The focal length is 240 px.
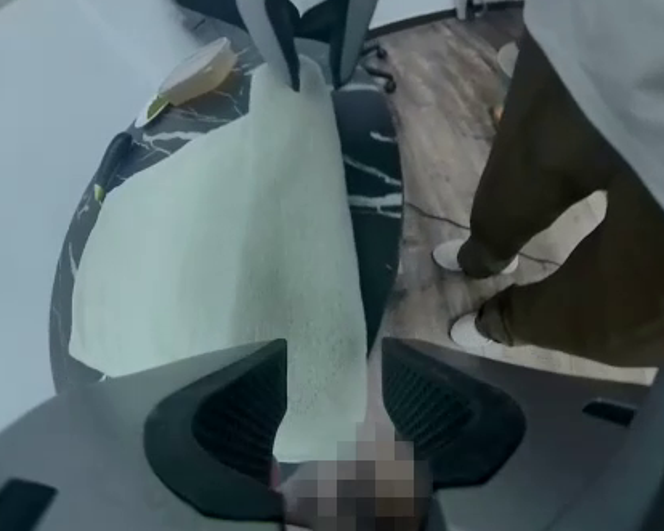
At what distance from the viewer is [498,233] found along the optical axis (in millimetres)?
435

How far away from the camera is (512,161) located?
0.24 metres

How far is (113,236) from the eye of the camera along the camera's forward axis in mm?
296

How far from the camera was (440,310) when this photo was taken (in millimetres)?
760

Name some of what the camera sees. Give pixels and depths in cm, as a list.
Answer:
- towel (214, 252): 20.5 cm

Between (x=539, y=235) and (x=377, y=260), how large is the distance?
886 mm

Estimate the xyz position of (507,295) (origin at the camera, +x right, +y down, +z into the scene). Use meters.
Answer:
(0.449, 0.091, 0.550)

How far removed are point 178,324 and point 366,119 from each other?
25.5 centimetres

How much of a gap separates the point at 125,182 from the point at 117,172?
10.2cm

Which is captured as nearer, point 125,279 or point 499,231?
point 125,279

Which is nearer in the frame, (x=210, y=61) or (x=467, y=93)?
(x=210, y=61)

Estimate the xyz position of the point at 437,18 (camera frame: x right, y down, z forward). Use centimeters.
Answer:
(75.3, -168.5, 107.8)

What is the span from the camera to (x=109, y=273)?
27.4 cm

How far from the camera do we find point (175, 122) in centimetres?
33.6

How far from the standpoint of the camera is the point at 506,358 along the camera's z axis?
67.1cm

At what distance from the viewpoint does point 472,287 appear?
74.1cm

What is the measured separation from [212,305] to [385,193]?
16.6 centimetres

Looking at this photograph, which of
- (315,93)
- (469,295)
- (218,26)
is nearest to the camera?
(315,93)
